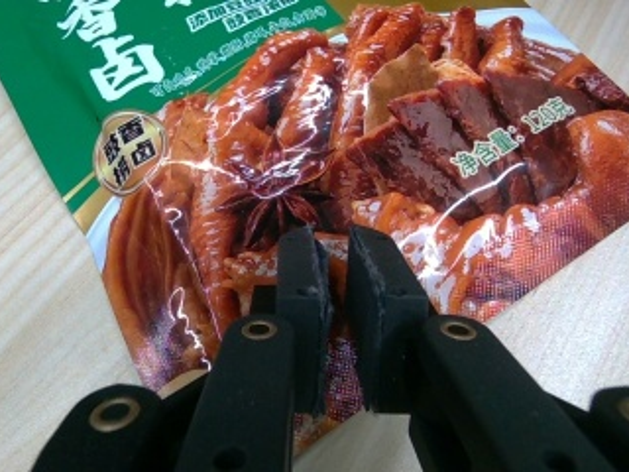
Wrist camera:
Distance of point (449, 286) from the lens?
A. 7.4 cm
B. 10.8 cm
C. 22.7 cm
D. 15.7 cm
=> B
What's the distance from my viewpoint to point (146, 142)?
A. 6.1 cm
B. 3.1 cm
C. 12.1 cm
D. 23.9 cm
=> C
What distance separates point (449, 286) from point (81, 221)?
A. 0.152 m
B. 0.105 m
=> B
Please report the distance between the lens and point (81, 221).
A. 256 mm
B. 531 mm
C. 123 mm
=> C
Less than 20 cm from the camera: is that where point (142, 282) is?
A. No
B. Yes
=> B
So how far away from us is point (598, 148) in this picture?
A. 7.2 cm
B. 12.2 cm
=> B
